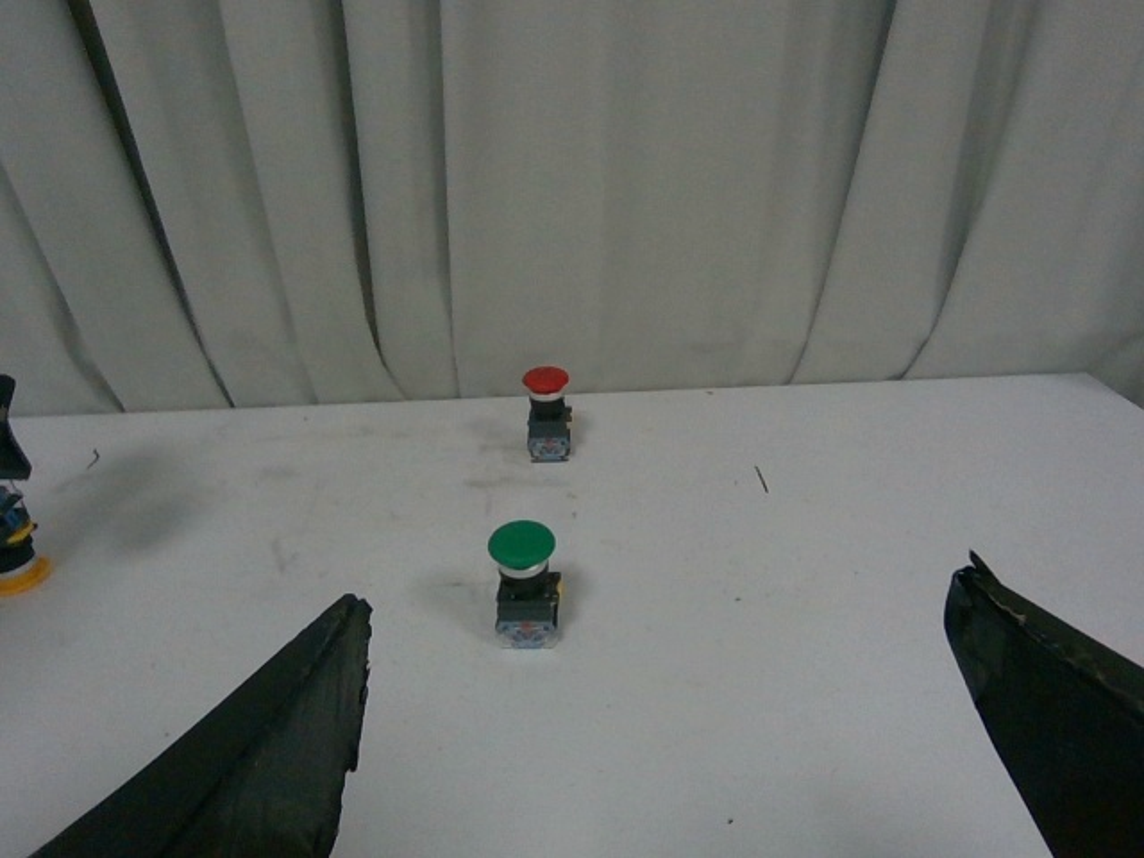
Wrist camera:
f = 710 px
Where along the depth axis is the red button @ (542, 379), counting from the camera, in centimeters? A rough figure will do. roughly 58 centimeters
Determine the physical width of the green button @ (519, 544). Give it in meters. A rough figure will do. roughly 0.04 meters
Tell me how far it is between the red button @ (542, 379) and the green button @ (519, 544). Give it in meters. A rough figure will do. roughly 0.21 meters
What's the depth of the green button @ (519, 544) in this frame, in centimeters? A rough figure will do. roughly 40 centimeters
